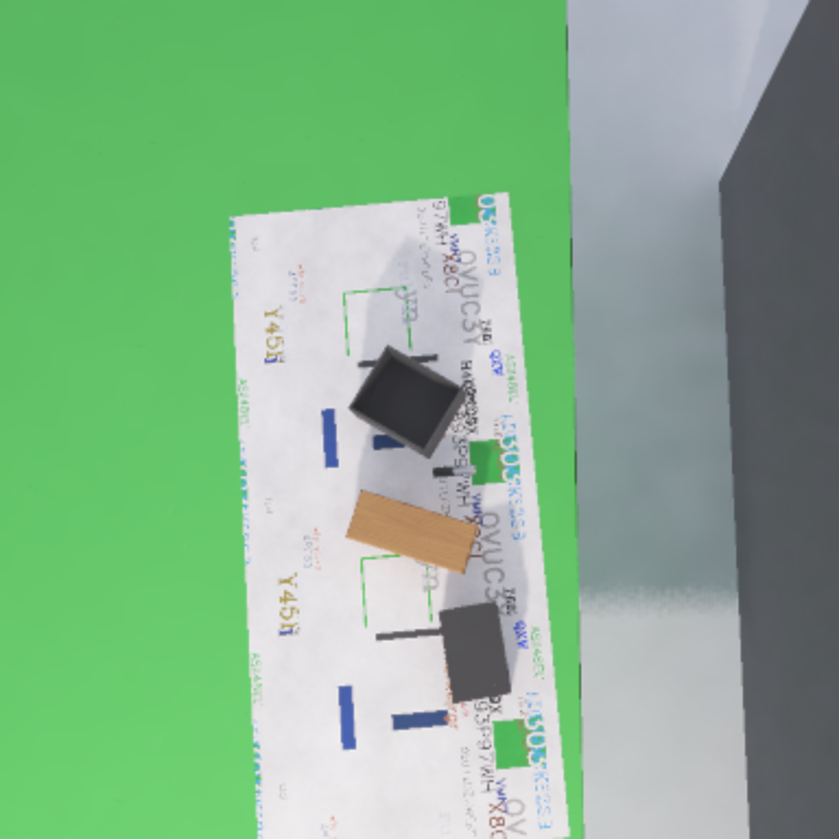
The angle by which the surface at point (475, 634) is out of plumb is 90 deg.
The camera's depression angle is 79 deg.
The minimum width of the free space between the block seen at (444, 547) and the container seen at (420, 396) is 5.3 cm.
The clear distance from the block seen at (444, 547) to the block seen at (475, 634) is 3.2 cm.
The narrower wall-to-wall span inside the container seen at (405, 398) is 7.2 cm.
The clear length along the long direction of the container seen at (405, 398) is 8.6 cm.
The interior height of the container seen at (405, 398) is 5.1 cm.
